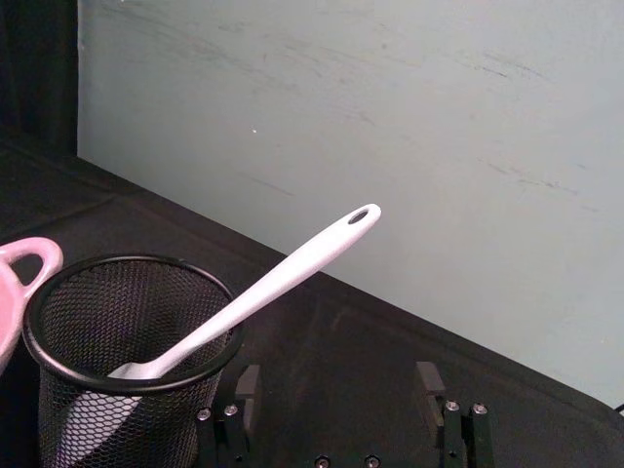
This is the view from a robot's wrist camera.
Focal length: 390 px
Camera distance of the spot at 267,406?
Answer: 27.6 centimeters
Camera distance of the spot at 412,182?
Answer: 67.0 centimeters
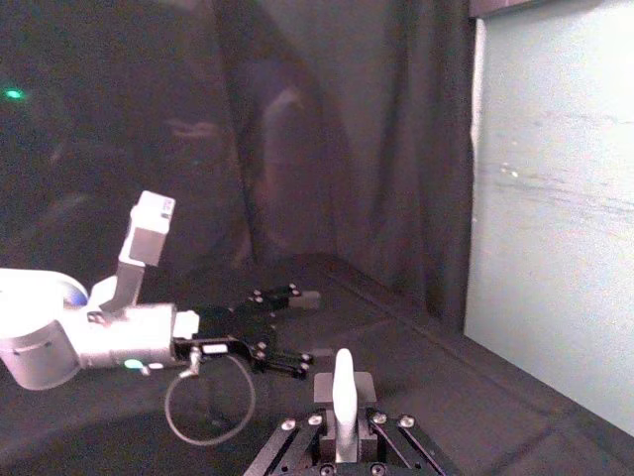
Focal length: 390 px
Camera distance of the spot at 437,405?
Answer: 44.8 centimeters
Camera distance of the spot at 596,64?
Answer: 59.0 centimeters
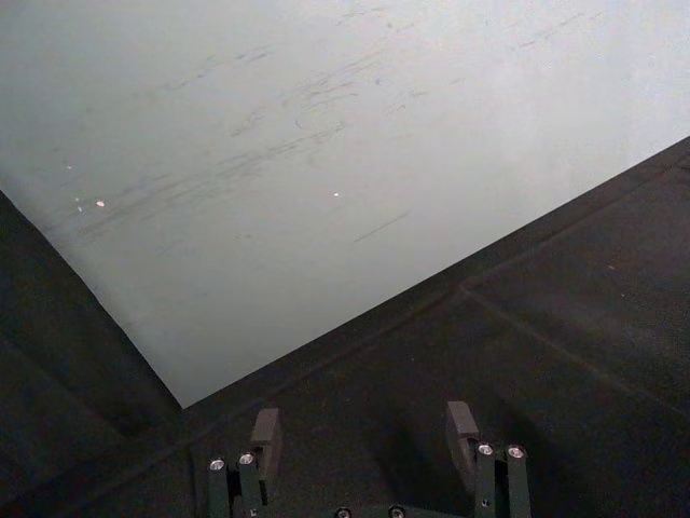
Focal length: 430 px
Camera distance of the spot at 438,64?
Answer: 69.3 centimeters
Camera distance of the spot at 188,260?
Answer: 65.3 centimeters
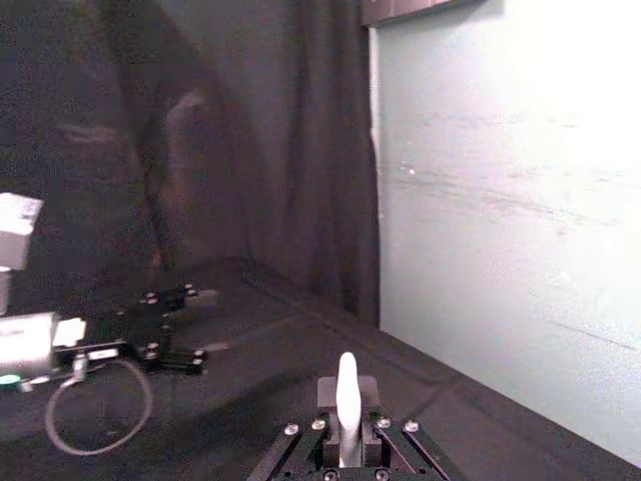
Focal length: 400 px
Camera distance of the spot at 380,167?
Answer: 89.1 centimeters
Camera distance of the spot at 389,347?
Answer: 54.4 centimeters
